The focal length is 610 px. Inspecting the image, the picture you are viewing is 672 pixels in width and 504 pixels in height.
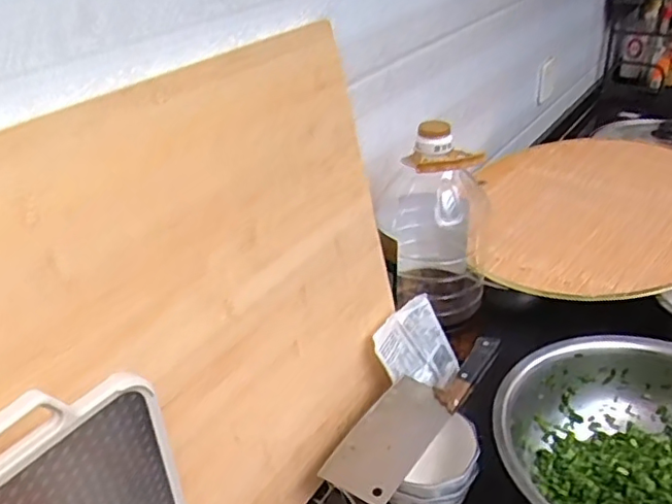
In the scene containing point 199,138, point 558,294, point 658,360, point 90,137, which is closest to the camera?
point 90,137

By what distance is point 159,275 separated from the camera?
53.2 centimetres

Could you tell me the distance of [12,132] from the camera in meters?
0.423

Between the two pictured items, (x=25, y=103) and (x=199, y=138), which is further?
(x=199, y=138)

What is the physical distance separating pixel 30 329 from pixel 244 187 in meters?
0.249

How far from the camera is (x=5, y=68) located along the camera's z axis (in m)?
0.427

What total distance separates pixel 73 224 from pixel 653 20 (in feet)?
6.149

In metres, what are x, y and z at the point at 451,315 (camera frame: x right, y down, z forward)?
(0.164, 0.091, 0.881)

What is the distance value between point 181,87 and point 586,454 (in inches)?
25.04

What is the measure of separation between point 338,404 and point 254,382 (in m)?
0.175

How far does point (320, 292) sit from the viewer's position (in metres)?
0.710

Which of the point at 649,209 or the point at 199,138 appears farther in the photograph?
the point at 649,209

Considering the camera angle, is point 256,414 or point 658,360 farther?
point 658,360

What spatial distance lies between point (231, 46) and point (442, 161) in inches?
11.80

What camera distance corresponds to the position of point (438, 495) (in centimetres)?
65.9

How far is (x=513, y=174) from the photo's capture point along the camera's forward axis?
116.5 centimetres

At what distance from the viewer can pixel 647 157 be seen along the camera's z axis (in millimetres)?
1150

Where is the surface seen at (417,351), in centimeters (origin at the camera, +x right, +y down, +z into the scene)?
(10.9, 13.4, 82.8)

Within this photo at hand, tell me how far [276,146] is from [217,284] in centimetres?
16.4

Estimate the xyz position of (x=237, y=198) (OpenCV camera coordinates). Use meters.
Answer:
(-0.098, -0.053, 0.604)

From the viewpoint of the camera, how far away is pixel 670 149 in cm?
113.7

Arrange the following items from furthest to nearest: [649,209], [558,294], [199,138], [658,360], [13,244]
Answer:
[649,209], [558,294], [658,360], [199,138], [13,244]

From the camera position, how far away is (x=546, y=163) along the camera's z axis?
1.188 m
